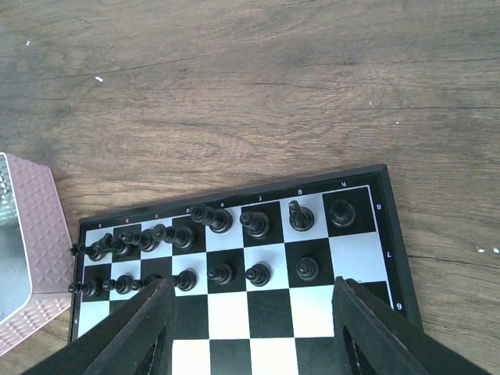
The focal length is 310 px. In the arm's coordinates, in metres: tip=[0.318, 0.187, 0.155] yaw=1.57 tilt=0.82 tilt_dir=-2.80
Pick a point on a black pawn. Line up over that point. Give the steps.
Black pawn: pixel (258, 275)
Spot straight below the gripper: (315, 293)
Gap right in the image: about -0.034 m
Gap up in the image: about 0.012 m
Image right, in the arm's axes = (cos(yaw), sin(yaw)) = (cos(1.57), sin(1.57)) = (0.001, 1.000)
Image up, in the arm's axes = (-sin(yaw), cos(yaw)) = (-1.000, 0.001)
Move = gap right * image right + gap up * image up = -0.034 * (0.001, 1.000) + 0.012 * (-1.000, 0.001) = (-0.012, -0.034) m
New position = tip + move = (0.318, 0.187) + (-0.012, -0.034) = (0.306, 0.153) m
Distance to move = sqrt((-0.012)^2 + (-0.034)^2) = 0.036 m
Lined up before the move (within 0.02 m)? 0.036 >= 0.02, so no
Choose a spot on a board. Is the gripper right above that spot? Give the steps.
Board: pixel (238, 327)
Spot straight below the gripper: (315, 293)
Gap right in the image: about -0.055 m
Gap up in the image: about -0.024 m
Image right, in the arm's axes = (cos(yaw), sin(yaw)) = (cos(1.57), sin(1.57)) = (0.001, 1.000)
Image up, in the arm's axes = (-sin(yaw), cos(yaw)) = (-1.000, 0.001)
Move = gap right * image right + gap up * image up = -0.055 * (0.001, 1.000) + (-0.024) * (-1.000, 0.001) = (0.024, -0.055) m
New position = tip + move = (0.318, 0.187) + (0.024, -0.055) = (0.342, 0.132) m
Distance to move = sqrt(0.024^2 + (-0.055)^2) = 0.060 m
Lined up (within 0.02 m)? 0.060 >= 0.02, so no
